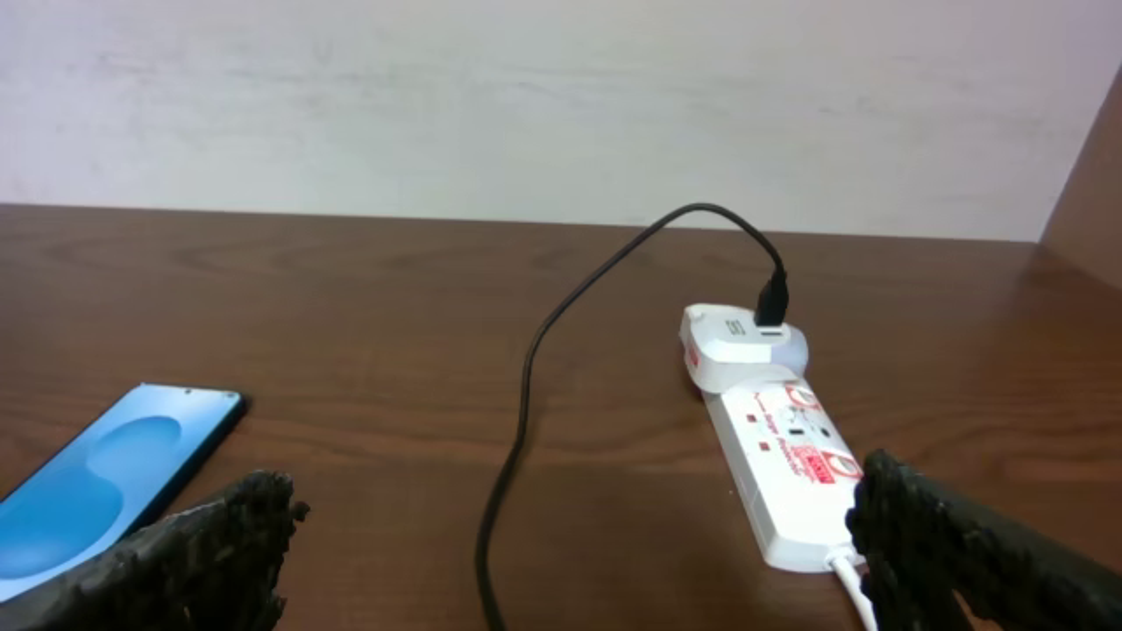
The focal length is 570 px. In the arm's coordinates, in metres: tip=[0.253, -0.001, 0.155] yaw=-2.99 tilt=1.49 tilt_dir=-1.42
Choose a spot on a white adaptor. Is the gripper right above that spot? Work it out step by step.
White adaptor: pixel (793, 463)
Spot straight below the gripper: below the image
Offset right in the image ~ 0.128 m
Offset up in the image ~ 0.155 m
Image right, in the arm's axes = (cos(yaw), sin(yaw)) = (cos(-2.99), sin(-2.99)) = (-0.989, -0.151)
Image up, in the arm's axes = (-sin(yaw), cos(yaw)) = (0.151, -0.989)
Move = offset right * image right + offset up * image up = 0.128 * (-0.989, -0.151) + 0.155 * (0.151, -0.989) = (-0.103, -0.173) m
New position = tip + move = (0.253, -0.001) + (-0.103, -0.173) = (0.150, -0.174) m
Distance to move = sqrt((-0.103)**2 + (-0.173)**2) = 0.201 m
Lined up (within 0.02 m)? 0.201 >= 0.02, so no
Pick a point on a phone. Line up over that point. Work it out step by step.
Phone: pixel (107, 484)
Spot straight below the gripper: below the image
Offset right in the image ~ -0.230 m
Offset up in the image ~ 0.144 m
Image right, in the arm's axes = (cos(yaw), sin(yaw)) = (cos(-2.99), sin(-2.99)) = (-0.989, -0.151)
Image up, in the arm's axes = (-sin(yaw), cos(yaw)) = (0.151, -0.989)
Move = offset right * image right + offset up * image up = -0.230 * (-0.989, -0.151) + 0.144 * (0.151, -0.989) = (0.249, -0.108) m
New position = tip + move = (0.253, -0.001) + (0.249, -0.108) = (0.502, -0.109) m
Distance to move = sqrt(0.249**2 + (-0.108)**2) = 0.271 m
Lined up already (within 0.02 m)? 0.271 >= 0.02, so no
